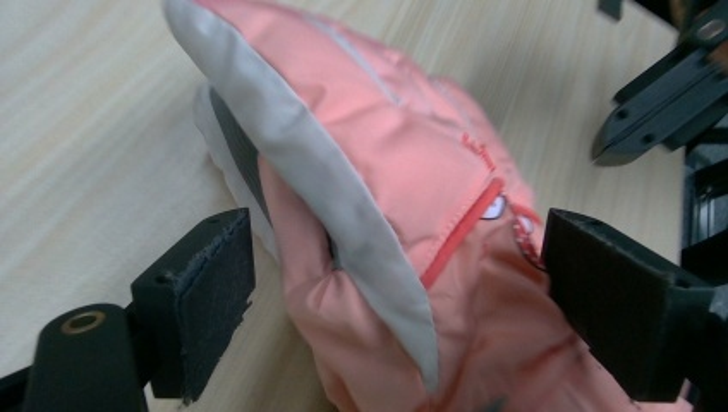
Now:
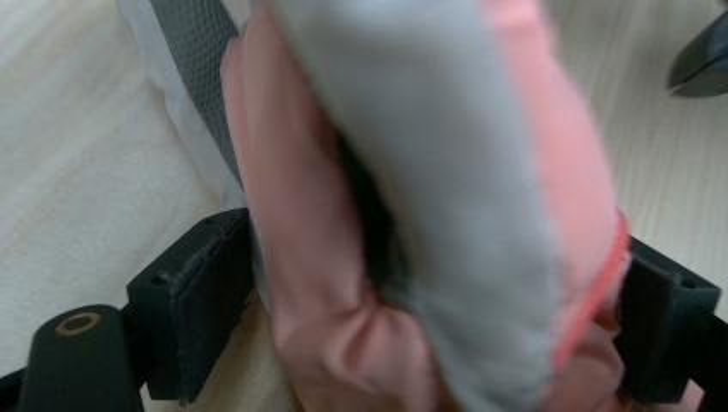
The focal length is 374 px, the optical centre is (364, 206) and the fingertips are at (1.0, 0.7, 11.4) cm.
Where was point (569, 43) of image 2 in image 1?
[520, 120]
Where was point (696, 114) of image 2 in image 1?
[631, 173]
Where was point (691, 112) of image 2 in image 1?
[628, 169]
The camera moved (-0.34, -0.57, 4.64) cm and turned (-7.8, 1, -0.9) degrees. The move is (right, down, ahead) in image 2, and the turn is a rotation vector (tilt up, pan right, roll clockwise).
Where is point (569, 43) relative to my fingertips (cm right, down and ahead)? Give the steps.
Same point in image 1: (520, 120)
Lens distortion: small
With the camera's turn undone = (520, 120) rotated by (7.8, -1, 0.9) degrees = (520, 68)
Shift in x = 520 - 569 = -49 px
Pixels from centre = 520 - 364 = 156 px
Depth = (focal length * move right - pixels from centre * move ahead) / shift = (374 * (-0.34) - 156 * 4.64) / (-49) = (-127.16 - 723.84) / (-49) = -851 / (-49) = 17.4 cm
Right of the camera = (x - centre x) * depth / focal length = (569 - 364) * 17.4 / 374 = 9.5 cm
Down from the camera = (y - centre y) * depth / focal length = (43 - 206) * 17.4 / 374 = -7.6 cm
Offset = (right, down, depth) - fingertips = (9.5, -7.6, 17.4) - (1.0, 0.7, 11.4) = (8.5, -8.3, 6.0) cm
Between the fingers? no
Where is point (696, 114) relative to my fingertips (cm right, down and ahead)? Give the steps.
Same point in image 1: (631, 173)
Lens distortion: small
With the camera's turn undone = (631, 173) rotated by (7.8, -1, 0.9) degrees = (628, 126)
Shift in x = 628 - 696 = -68 px
Pixels from centre = 628 - 364 = 264 px
Depth = (focal length * move right - pixels from centre * move ahead) / shift = (374 * (-0.34) - 264 * 4.64) / (-68) = (-127.16 - 1224.96) / (-68) = -1352.12 / (-68) = 19.9 cm
Right of the camera ≈ 17.9 cm
Down from the camera ≈ -5.0 cm
Offset = (right, down, depth) - fingertips = (17.9, -5.0, 19.9) - (1.0, 0.7, 11.4) = (16.9, -5.7, 8.5) cm
Between the fingers? no
